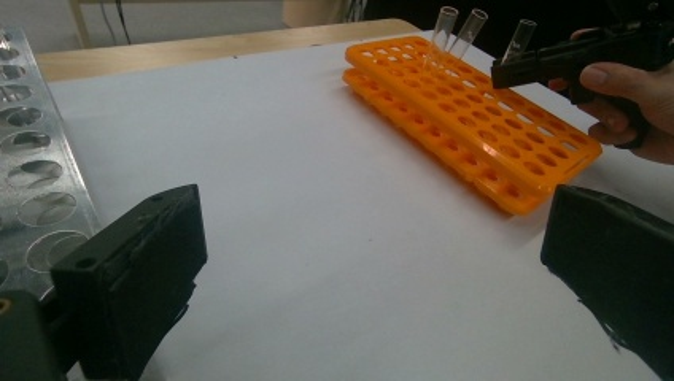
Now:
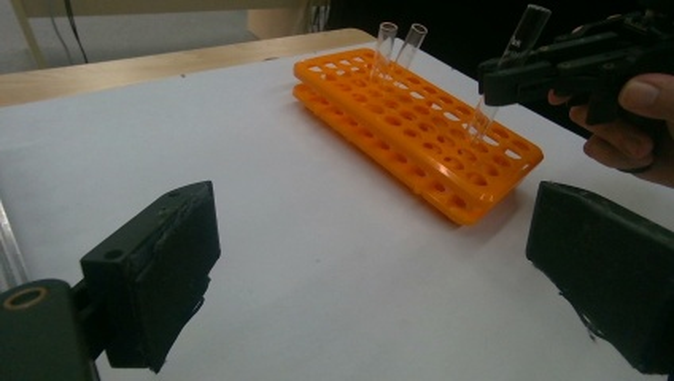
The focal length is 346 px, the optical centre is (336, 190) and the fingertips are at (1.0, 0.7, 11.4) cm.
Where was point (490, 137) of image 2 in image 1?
[546, 129]
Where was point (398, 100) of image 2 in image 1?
[450, 88]
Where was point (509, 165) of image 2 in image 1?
[566, 157]
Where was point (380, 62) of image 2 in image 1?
[434, 51]
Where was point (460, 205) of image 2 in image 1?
[512, 195]
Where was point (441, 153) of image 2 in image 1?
[496, 141]
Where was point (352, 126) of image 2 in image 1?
[401, 112]
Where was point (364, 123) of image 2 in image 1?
[418, 108]
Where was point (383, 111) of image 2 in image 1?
[437, 98]
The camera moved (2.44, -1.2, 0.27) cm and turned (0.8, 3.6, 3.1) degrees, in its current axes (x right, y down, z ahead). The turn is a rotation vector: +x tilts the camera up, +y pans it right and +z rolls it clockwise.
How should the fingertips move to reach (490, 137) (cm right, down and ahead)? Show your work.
In image 1: (546, 129)
Lens distortion: small
Without the rotation = (546, 129) rotated by (-0.8, -3.6, -3.1) degrees = (514, 126)
Parallax in x = 514 - 490 = 24 px
Pixels from centre = 514 - 336 = 178 px
Depth = (focal length · move right - pixels from centre · move ahead) / parallax = (346 · 2.44 - 178 · 0.27) / 24 = (844.24 - 48.06) / 24 = 796.18 / 24 = 33.2 cm
Right of the camera = (x - centre x) · depth / focal length = (490 - 336) · 33.2 / 346 = 14.8 cm
Down from the camera = (y - centre y) · depth / focal length = (137 - 190) · 33.2 / 346 = -5.1 cm
Offset = (right, down, depth) - fingertips = (14.8, -5.1, 33.2) - (1.0, 0.7, 11.4) = (13.8, -5.8, 21.8) cm
Would the fingertips close on that exact spot? no
